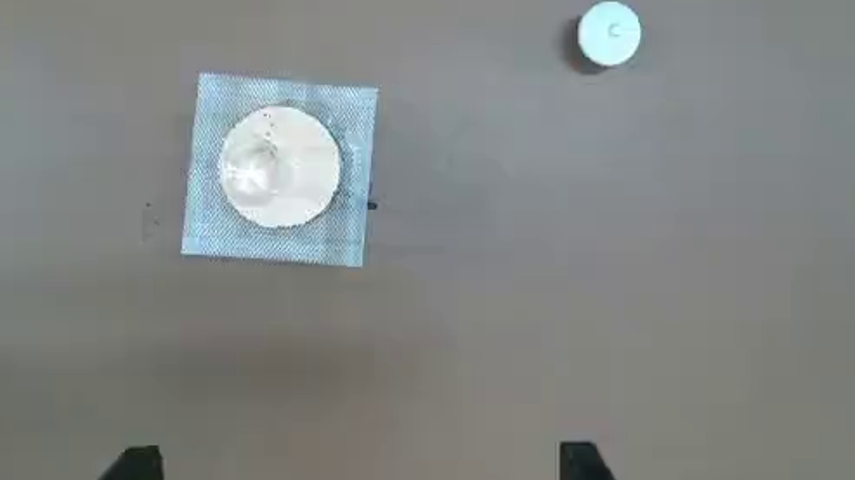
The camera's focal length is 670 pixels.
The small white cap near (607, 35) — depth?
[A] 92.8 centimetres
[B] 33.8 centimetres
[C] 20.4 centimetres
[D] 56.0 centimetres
D
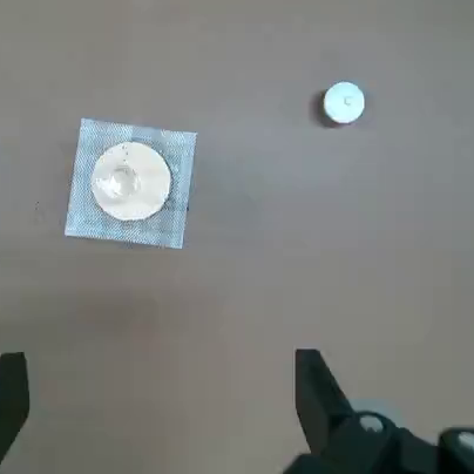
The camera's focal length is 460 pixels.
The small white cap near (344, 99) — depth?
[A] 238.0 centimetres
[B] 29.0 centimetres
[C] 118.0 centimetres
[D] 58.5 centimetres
D
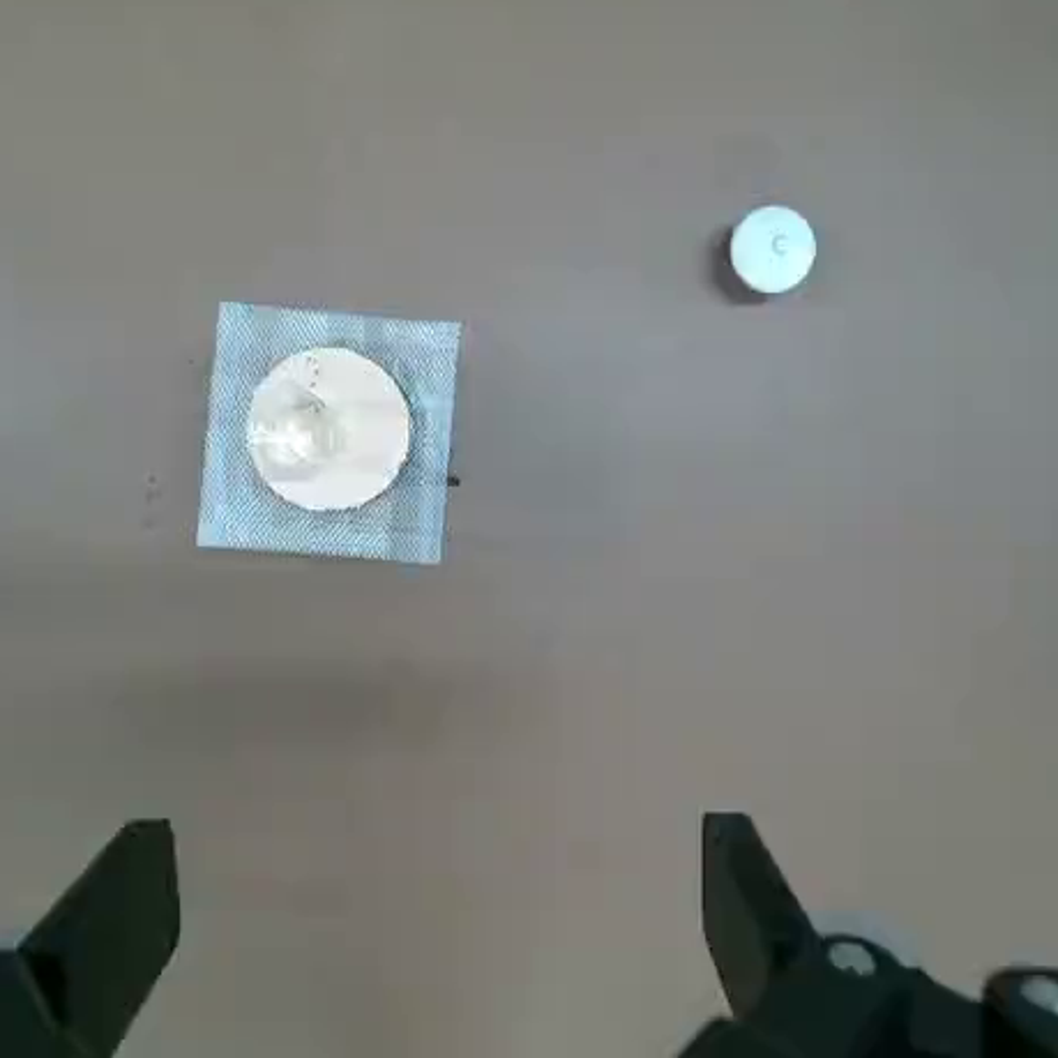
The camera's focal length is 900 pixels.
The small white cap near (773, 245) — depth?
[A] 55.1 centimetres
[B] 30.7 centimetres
A
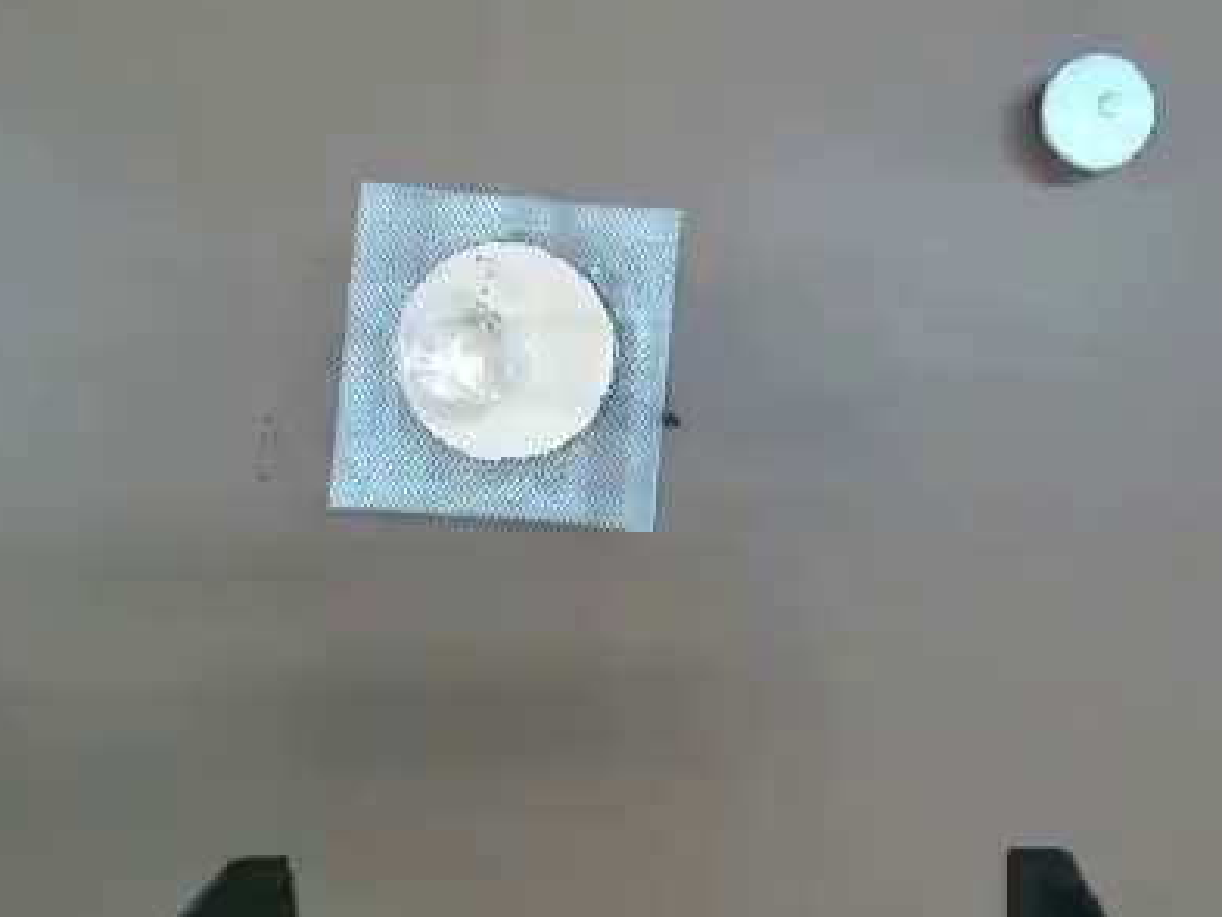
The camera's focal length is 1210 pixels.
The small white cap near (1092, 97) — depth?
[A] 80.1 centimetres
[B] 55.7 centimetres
B
